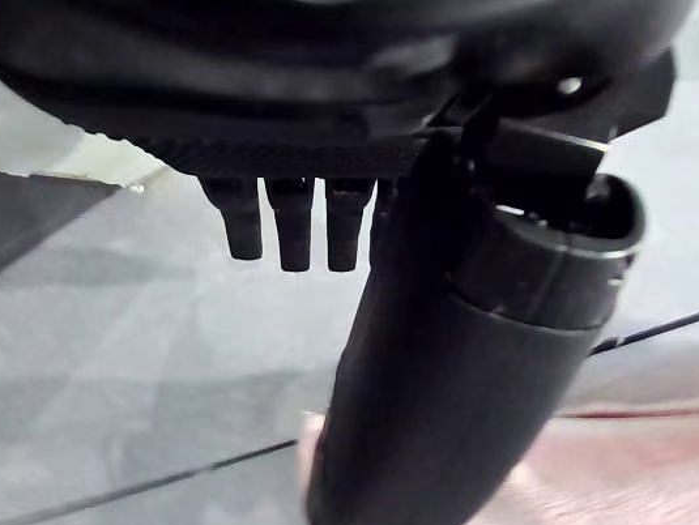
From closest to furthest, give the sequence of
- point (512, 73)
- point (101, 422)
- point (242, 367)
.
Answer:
point (512, 73), point (242, 367), point (101, 422)

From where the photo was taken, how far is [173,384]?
0.312 meters

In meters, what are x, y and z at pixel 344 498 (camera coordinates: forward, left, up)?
(0.083, 0.001, -0.052)

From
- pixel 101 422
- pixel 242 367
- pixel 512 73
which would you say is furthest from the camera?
pixel 101 422

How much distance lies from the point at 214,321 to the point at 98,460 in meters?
0.190

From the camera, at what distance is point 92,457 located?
34.5 centimetres

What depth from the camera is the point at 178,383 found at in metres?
0.310

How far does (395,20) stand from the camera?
1.76 inches

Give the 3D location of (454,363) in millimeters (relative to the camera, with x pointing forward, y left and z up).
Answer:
(63, -17, -17)

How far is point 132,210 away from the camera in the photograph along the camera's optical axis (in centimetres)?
30.5

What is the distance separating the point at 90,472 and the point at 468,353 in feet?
1.394

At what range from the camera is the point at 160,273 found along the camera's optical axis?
306 millimetres

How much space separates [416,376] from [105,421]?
373 millimetres

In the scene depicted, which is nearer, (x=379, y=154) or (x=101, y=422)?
(x=379, y=154)

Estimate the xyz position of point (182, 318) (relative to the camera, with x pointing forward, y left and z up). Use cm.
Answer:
(30.4, 13.1, -4.4)

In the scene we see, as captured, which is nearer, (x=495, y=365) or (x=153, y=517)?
(x=495, y=365)

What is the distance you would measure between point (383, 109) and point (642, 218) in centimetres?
3.9

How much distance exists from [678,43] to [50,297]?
466 millimetres

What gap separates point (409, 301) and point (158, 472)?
0.357 m

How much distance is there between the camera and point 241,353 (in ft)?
0.954

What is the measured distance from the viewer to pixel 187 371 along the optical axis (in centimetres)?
30.7

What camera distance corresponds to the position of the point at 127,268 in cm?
31.5

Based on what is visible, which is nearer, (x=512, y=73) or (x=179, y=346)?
(x=512, y=73)
